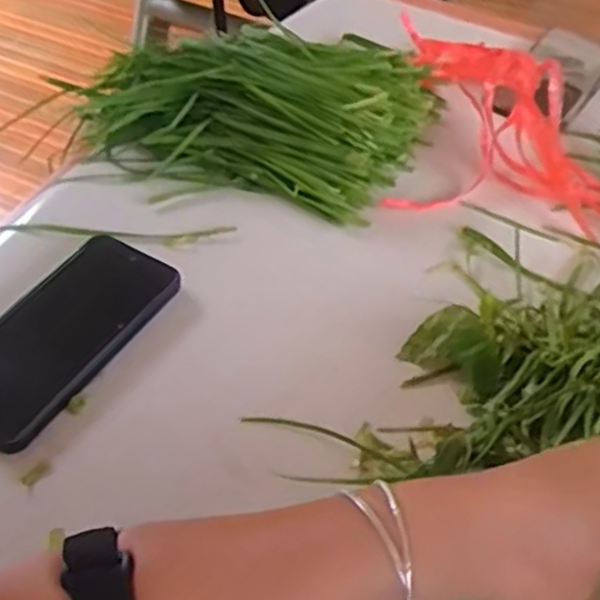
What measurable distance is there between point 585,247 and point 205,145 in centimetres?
29.7

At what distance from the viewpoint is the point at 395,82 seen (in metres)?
0.62

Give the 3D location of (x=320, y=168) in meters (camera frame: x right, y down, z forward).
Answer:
(0.016, -0.099, 0.573)

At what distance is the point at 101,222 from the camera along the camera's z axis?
573mm

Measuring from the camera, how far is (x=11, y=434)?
0.42m

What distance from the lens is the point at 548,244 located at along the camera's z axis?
565 millimetres

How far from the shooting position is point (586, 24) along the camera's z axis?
7.256 ft

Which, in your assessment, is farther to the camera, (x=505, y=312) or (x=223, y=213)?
(x=223, y=213)

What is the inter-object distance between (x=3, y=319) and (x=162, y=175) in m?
0.17

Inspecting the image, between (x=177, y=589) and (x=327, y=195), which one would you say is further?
(x=327, y=195)

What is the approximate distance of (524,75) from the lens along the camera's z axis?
2.180 feet

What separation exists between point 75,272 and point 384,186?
246 millimetres

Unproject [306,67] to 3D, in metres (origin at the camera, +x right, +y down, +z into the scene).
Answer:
(0.005, -0.186, 0.613)

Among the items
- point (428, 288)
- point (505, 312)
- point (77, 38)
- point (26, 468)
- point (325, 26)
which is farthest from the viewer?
point (77, 38)

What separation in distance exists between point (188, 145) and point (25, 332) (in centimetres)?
20.2

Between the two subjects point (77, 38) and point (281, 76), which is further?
point (77, 38)

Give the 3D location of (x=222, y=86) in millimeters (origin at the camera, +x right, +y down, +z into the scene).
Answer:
(-60, -166, 591)

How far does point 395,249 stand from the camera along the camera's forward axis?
1.823 feet

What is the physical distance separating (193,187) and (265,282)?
11.4 centimetres

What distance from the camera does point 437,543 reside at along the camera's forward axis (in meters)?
0.30

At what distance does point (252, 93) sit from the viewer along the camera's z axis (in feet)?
1.94

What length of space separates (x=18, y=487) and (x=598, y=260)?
420mm

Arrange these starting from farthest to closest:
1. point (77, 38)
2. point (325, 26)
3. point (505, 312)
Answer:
point (77, 38)
point (325, 26)
point (505, 312)
